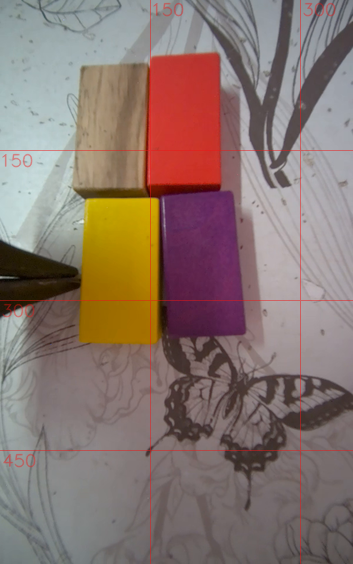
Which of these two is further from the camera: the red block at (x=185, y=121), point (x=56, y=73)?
It would be point (x=56, y=73).
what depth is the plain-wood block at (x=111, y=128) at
The plain-wood block at (x=111, y=128) sits about 3.4 in away.
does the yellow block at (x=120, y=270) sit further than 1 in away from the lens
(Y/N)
Y
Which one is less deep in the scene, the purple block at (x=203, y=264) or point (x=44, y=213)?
The closer one is the purple block at (x=203, y=264).
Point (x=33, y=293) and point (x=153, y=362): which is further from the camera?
Point (x=153, y=362), by depth.
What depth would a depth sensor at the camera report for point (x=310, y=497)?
Close to 3.4 in.
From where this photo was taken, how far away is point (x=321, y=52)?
It's roughly 3.9 in from the lens.
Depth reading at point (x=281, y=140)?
It's roughly 3.9 in from the lens.
